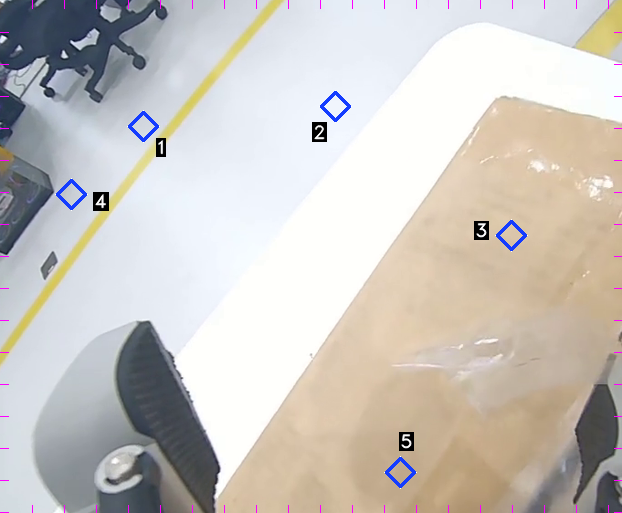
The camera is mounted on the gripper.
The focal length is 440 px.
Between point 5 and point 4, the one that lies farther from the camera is point 4.
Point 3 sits 0.18 metres from the camera.
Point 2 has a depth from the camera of 1.59 metres.
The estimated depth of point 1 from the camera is 2.33 metres.
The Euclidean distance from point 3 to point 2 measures 1.50 metres.
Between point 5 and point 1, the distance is 2.43 metres.
